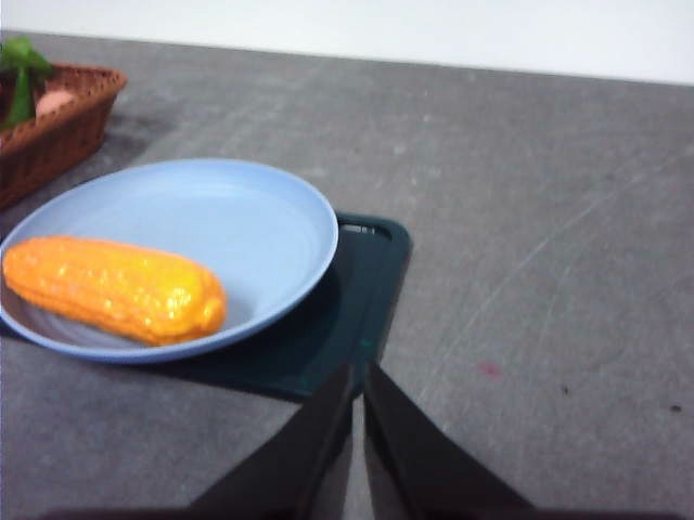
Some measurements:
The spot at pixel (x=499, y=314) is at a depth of 294 mm.
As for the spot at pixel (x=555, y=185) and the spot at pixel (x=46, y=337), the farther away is the spot at pixel (x=555, y=185).
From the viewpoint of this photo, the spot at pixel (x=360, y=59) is 703 mm away.
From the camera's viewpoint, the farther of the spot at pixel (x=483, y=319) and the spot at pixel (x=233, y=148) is the spot at pixel (x=233, y=148).
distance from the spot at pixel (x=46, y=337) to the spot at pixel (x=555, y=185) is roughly 383 mm
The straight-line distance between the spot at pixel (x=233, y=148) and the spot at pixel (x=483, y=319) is 297 mm.
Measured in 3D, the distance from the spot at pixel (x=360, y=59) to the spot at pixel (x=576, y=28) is 285 mm.
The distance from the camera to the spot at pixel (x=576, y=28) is 626 mm.
